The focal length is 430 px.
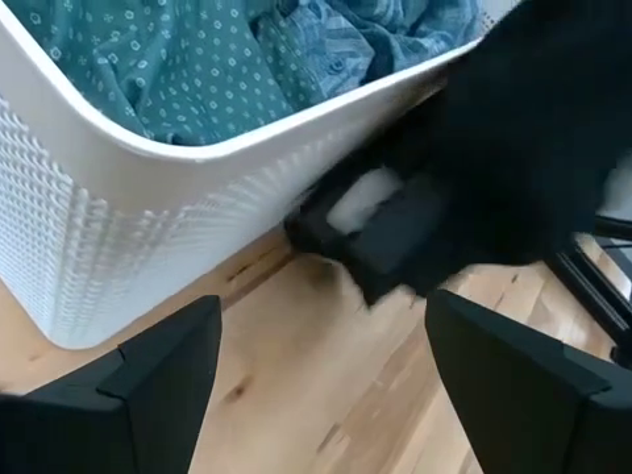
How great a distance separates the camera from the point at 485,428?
0.273ft

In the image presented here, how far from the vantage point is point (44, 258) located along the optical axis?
14.6 centimetres

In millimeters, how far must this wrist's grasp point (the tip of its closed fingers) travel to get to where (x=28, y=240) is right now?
116

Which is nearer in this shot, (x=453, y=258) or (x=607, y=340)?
(x=453, y=258)

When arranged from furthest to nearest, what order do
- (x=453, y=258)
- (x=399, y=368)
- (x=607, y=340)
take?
(x=607, y=340) > (x=399, y=368) > (x=453, y=258)

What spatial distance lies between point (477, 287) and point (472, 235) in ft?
1.06

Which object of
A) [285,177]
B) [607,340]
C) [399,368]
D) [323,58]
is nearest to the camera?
[285,177]

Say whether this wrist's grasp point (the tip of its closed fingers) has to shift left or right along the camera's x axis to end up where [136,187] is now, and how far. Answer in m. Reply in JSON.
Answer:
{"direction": "left", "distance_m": 0.041}

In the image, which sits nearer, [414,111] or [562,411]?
[562,411]

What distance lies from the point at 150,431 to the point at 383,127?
189 millimetres

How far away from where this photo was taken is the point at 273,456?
0.29 meters

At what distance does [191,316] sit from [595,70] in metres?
0.18

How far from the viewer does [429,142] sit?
20.7cm

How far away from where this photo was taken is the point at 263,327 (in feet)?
1.09

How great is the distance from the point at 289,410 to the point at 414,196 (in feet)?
0.62

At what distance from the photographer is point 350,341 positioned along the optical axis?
14.55 inches

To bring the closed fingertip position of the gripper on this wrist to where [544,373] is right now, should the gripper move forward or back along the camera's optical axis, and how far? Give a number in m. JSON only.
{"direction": "back", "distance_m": 0.042}

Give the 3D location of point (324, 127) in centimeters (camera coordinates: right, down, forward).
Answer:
(0.2, -3.4, 13.4)

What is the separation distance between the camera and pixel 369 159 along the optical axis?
0.760 feet

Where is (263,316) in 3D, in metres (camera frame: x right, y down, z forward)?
(-0.042, 0.063, 0.336)

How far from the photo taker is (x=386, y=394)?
0.36 meters

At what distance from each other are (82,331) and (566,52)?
24.9 cm

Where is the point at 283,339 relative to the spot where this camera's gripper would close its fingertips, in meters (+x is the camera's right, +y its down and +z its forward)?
(-0.027, 0.060, 0.226)

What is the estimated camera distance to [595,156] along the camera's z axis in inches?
7.23

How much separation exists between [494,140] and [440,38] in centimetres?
16.5

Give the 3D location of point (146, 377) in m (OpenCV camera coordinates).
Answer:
(-0.027, 0.022, 0.065)
